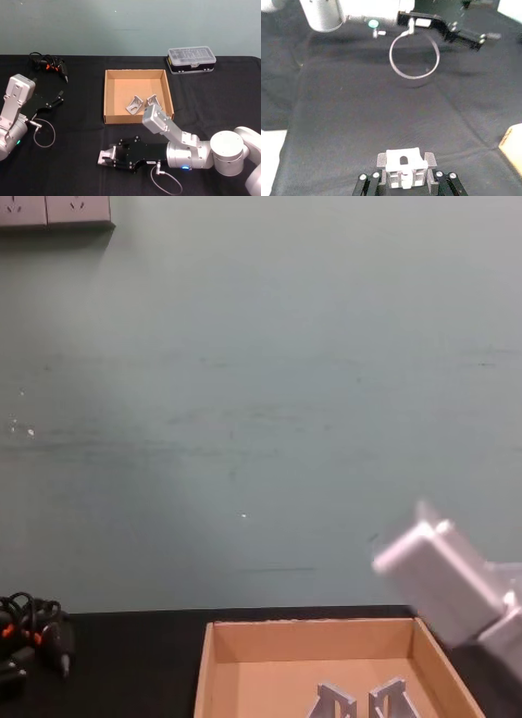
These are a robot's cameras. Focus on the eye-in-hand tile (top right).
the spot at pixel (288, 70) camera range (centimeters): 87
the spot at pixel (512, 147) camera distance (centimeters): 22
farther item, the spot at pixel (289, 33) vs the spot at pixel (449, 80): spot at pixel (289, 33)
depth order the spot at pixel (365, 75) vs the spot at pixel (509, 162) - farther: spot at pixel (365, 75)
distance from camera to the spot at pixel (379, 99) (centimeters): 31
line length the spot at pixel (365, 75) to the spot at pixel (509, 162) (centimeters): 26
